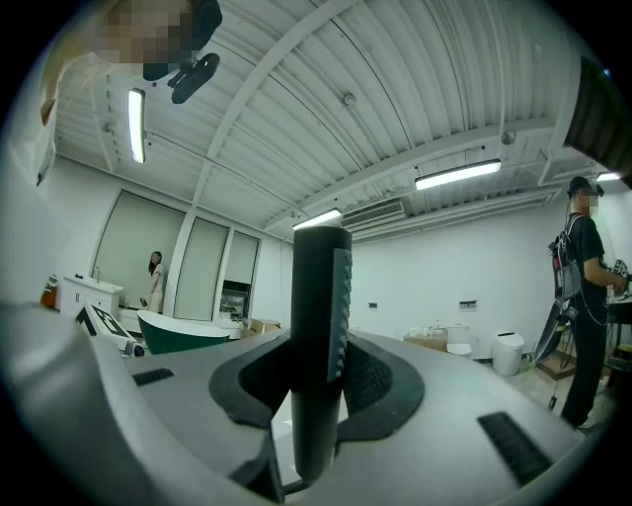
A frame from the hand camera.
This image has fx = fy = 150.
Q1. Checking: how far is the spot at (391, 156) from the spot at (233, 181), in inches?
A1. around 97.7 in

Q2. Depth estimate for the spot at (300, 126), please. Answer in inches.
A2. around 53.7 in

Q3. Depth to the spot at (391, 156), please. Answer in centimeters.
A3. around 164.1 cm

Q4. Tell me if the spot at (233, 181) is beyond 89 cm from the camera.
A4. yes

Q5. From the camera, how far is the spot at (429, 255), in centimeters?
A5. around 240.7 cm

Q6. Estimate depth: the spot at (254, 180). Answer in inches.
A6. around 87.8 in

